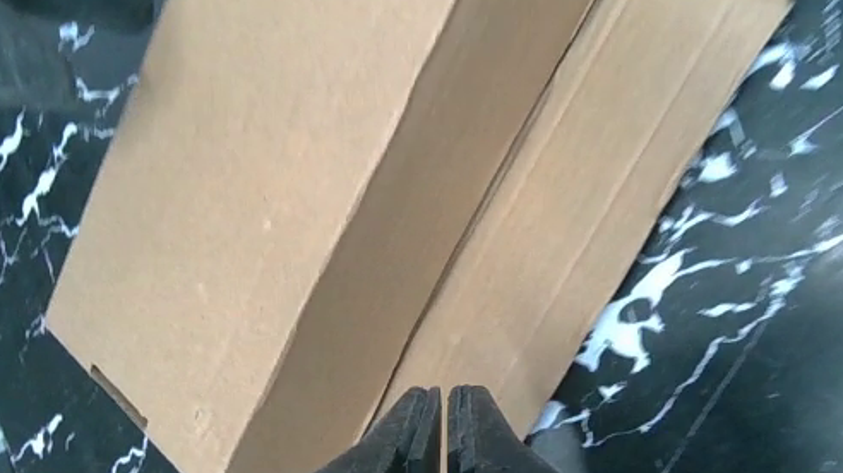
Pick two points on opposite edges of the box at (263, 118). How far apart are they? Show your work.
Physical size ~ 10.2 cm
Edge pixels: (145, 56), (466, 227)
Size in the image = sqrt((466 - 145)**2 + (227 - 56)**2) = 364 px
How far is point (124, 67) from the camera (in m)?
0.275
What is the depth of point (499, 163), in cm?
19.2
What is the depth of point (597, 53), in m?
0.183
